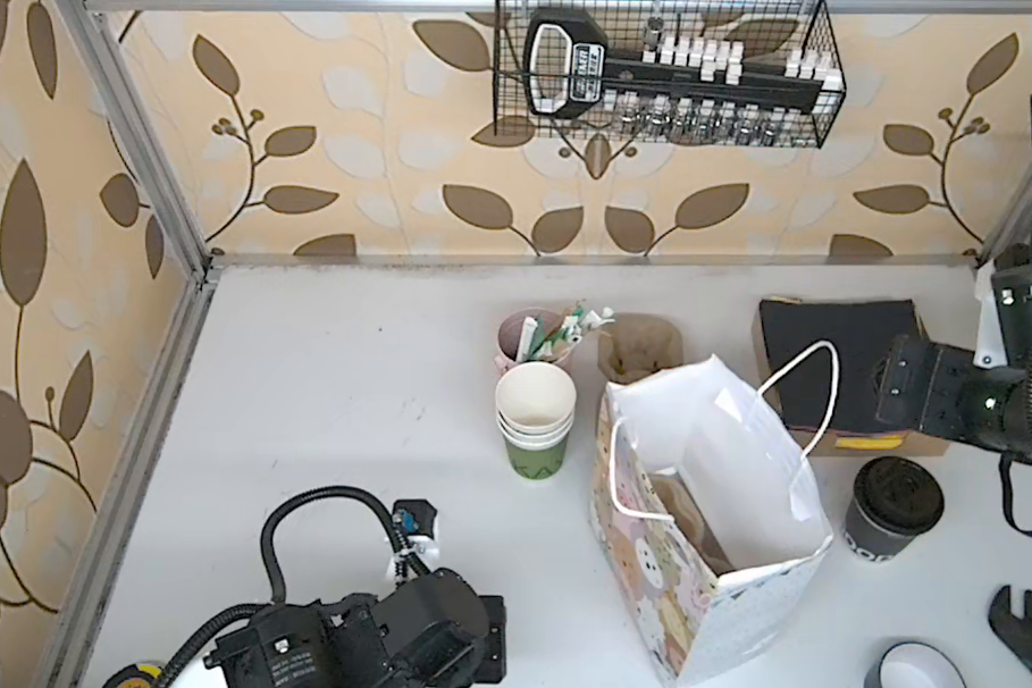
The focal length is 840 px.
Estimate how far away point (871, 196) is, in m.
1.16
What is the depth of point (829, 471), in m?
0.99
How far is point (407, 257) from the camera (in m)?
1.26
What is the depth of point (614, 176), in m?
1.15
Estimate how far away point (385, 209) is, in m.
1.19
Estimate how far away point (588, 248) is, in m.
1.25
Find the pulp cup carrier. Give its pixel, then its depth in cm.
(680, 505), 91.8 cm
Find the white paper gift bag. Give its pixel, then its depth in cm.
(711, 530), 90.0 cm
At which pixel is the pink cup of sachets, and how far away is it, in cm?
(523, 334), 90.0 cm
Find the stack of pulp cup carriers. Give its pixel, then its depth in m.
(634, 345), 1.103 m
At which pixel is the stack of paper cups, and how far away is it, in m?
(534, 407), 0.967 m
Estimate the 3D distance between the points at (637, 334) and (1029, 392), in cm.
63.2
